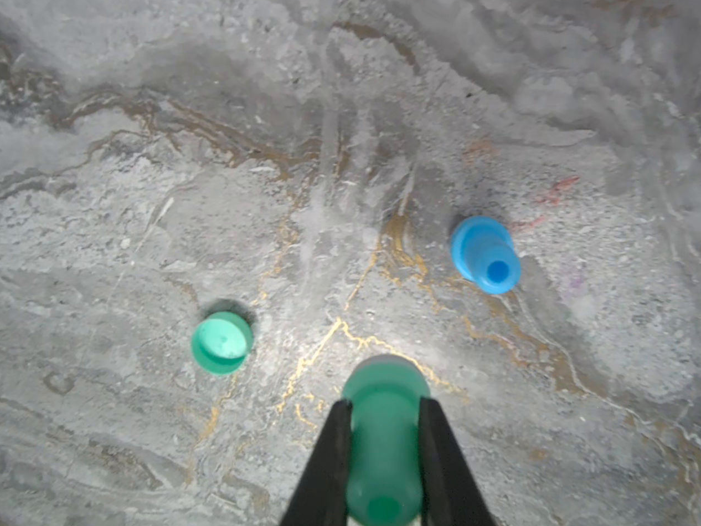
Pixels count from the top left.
Can I get the width of the green cap? (Unit: centimeters) 2.6 centimeters
At what distance from the camera does the green stamp appear? (Unit: centimeters) About 7.7 centimeters from the camera.
Say the depth of the marble table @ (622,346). (Unit: centimeters) About 17.7 centimeters from the camera.
